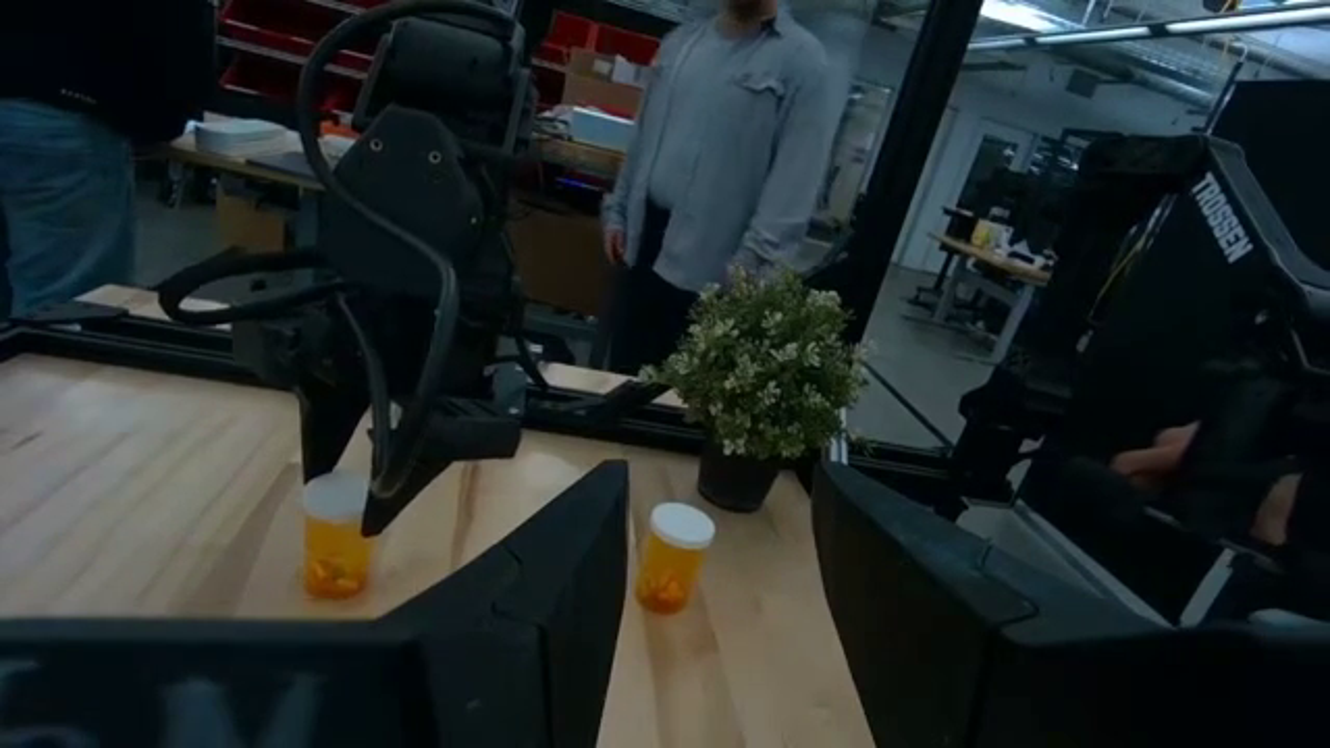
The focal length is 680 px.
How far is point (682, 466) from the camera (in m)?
0.690
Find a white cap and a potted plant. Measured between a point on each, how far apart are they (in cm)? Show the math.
White cap: pixel (680, 526), depth ≈ 46.7 cm
Potted plant: pixel (763, 377), depth ≈ 52.6 cm
Difference in the image plane ≈ 12.3 cm
Depth difference = 52.6 − 46.7 = 5.9 cm
Total distance = √(difference in the image plane² + depth difference²) = √(12.3² + 5.9²) = 13.6 cm
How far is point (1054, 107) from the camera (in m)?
5.138
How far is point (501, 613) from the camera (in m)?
0.059
